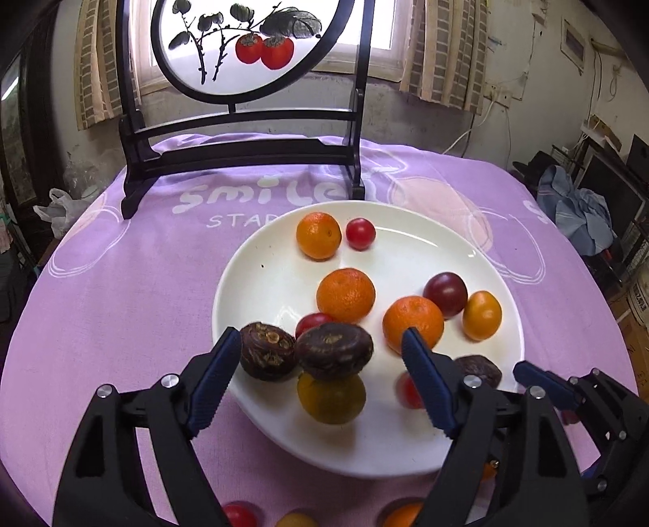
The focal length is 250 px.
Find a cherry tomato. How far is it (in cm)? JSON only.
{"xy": [361, 233], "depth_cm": 24.0}
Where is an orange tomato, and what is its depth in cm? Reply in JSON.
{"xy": [483, 311], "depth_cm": 16.7}
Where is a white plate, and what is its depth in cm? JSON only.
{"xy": [269, 282], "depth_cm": 21.5}
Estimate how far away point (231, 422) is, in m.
0.138
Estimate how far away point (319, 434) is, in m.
0.126
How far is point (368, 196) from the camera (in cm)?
33.2
